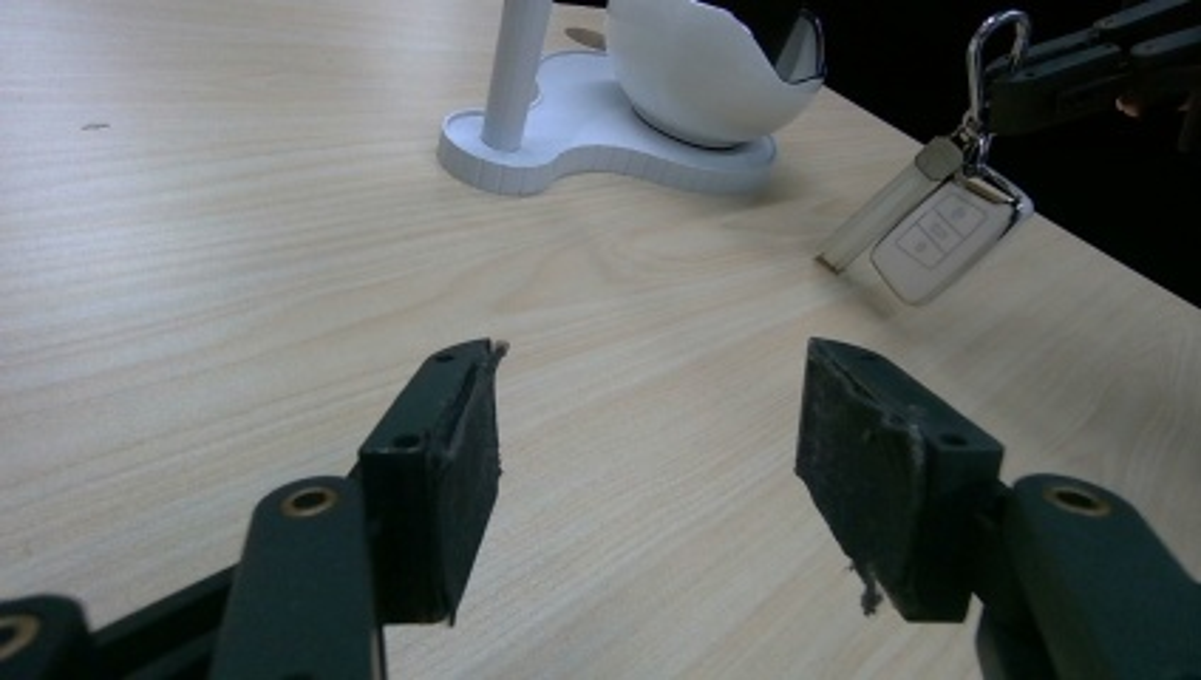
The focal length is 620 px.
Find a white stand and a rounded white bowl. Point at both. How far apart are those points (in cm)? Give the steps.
White stand: at (514, 145), depth ≈ 30.2 cm
Rounded white bowl: at (706, 89), depth ≈ 32.9 cm
Offset across the image ≈ 10.7 cm
Depth offset = 32.9 − 30.2 = 2.7 cm
Straight-line distance = √(offset across the image² + depth offset²) = √(10.7² + 2.7²) = 11.0 cm
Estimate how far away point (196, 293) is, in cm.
19.7
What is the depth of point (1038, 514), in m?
0.06
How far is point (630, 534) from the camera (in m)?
0.18
